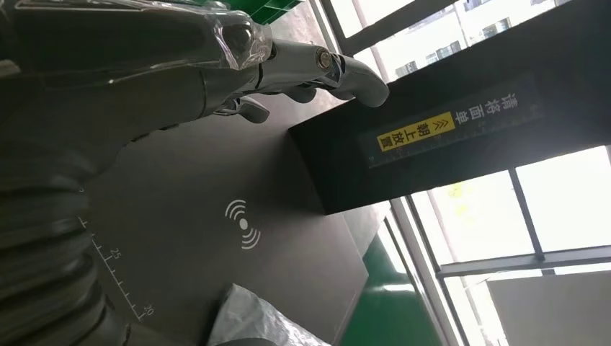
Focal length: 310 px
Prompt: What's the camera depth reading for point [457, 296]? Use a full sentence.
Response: Along the camera's viewing axis, point [457, 296] is 303 cm out.

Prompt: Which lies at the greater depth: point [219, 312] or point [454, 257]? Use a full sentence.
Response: Between point [454, 257] and point [219, 312], the one that lies farther from the camera is point [454, 257].

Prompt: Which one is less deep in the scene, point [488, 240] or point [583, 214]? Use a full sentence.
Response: Between point [488, 240] and point [583, 214], the one closer to the camera is point [583, 214].

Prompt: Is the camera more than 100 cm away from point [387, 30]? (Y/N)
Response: Y.

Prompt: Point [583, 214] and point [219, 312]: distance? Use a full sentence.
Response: The Euclidean distance from point [583, 214] to point [219, 312] measures 295 cm.

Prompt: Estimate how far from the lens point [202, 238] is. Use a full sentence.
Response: Relative to the camera, point [202, 238] sits at a depth of 28 cm.

